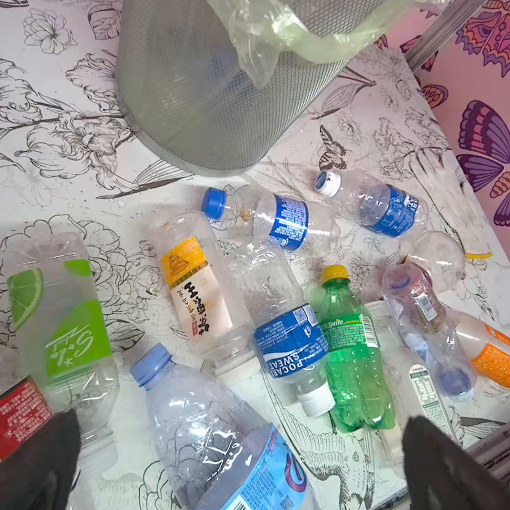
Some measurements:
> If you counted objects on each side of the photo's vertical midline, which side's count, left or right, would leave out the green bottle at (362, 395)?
left
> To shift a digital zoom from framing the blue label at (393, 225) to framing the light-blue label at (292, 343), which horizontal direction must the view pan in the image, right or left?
left
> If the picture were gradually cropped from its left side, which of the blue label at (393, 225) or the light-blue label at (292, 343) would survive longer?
the blue label
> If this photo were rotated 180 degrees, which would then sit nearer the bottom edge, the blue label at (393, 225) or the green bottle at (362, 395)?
the blue label
